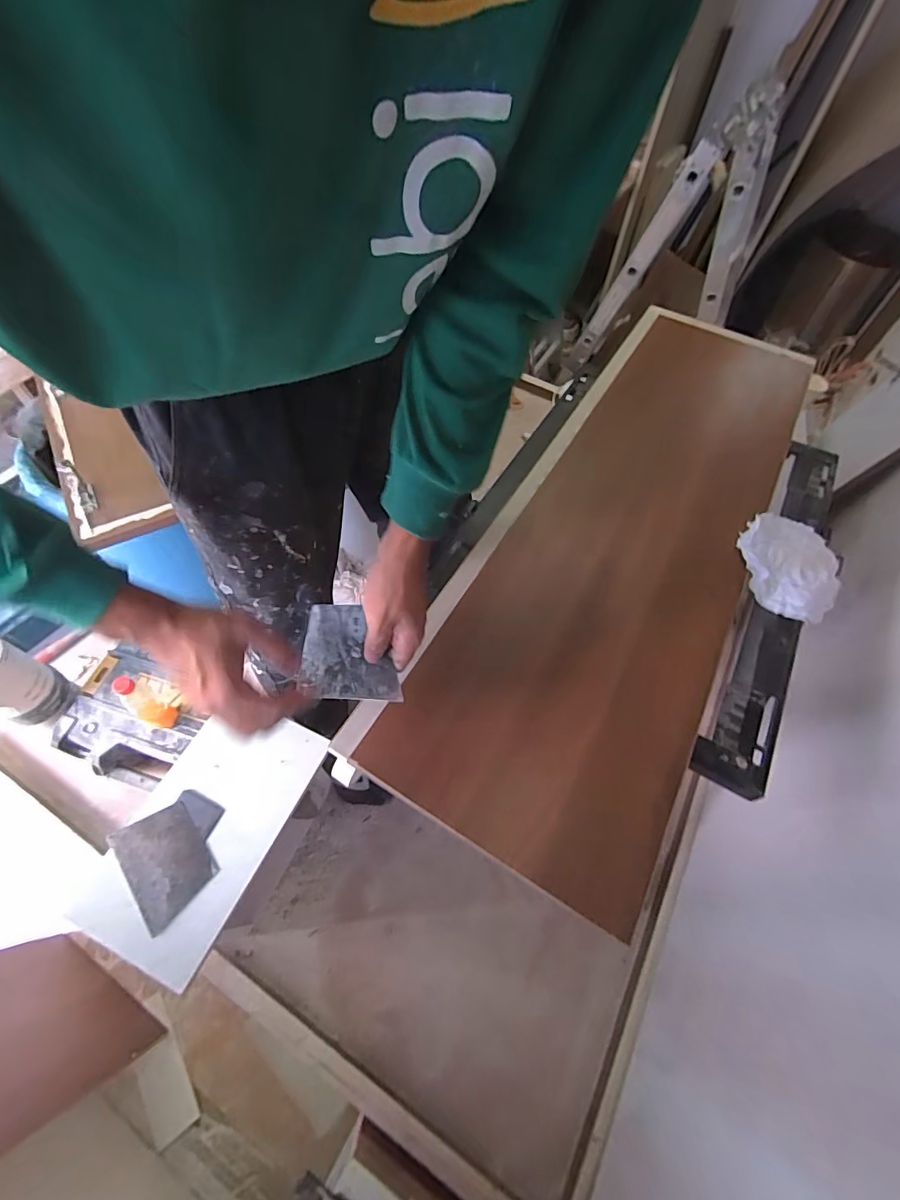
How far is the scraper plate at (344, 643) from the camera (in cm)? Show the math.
Opposite edges: (298, 672), (397, 672)
Real span ≈ 10.2 cm
Span in the image = 397 − 298 = 99 px
Focal length ≈ 480 px
Distance = focal length × real span ÷ span in the image = 480 × 10.2 ÷ 99 = 49.5 cm
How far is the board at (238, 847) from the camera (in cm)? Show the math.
Opposite edges: (293, 721), (140, 971)
Real span ≈ 42.2 cm
Span in the image = √((293 − 140)² + (971 − 721)²) = 293 px
Distance = focal length × real span ÷ span in the image = 480 × 42.2 ÷ 293 = 69.1 cm
